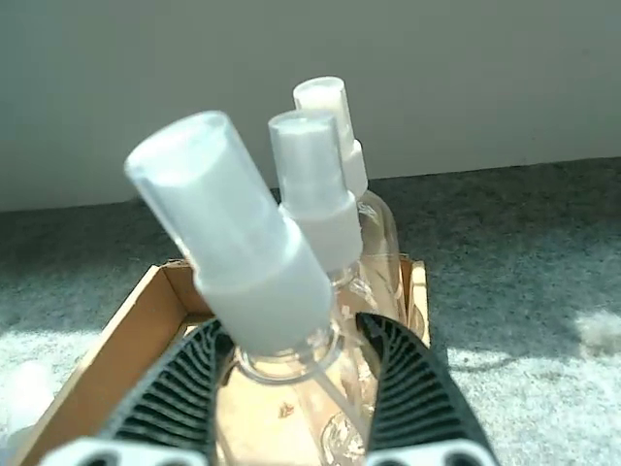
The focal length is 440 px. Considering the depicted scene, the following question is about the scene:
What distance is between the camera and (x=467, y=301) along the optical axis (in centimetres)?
24.6

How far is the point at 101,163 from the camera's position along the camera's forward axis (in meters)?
0.398

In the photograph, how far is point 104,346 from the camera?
0.209 meters

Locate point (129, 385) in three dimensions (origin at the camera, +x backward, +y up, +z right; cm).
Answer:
(-22.3, -7.7, -9.8)

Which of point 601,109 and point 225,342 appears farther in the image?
point 601,109

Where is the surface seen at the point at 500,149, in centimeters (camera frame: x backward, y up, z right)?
(-34.5, 6.6, 14.0)

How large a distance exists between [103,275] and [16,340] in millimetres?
68

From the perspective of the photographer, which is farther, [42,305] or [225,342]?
[42,305]

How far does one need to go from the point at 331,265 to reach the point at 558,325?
0.513 ft

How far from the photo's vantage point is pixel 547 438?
0.589 ft

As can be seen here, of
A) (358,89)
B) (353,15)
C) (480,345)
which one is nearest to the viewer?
(480,345)

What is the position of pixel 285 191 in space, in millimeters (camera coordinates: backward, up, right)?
(-120, 11, -10)

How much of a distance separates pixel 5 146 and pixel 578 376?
0.475 m

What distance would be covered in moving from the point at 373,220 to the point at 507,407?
10.4 cm

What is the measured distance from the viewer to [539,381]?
0.657 feet

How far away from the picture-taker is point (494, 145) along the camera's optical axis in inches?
13.51

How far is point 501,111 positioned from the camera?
0.328 metres

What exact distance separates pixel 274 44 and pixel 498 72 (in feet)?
0.530

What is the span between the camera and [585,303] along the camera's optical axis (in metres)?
0.231

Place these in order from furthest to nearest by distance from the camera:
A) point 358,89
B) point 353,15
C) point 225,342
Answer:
1. point 358,89
2. point 353,15
3. point 225,342

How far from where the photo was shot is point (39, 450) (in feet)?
0.570

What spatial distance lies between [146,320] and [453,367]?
0.529ft

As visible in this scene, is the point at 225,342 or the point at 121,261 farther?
the point at 121,261
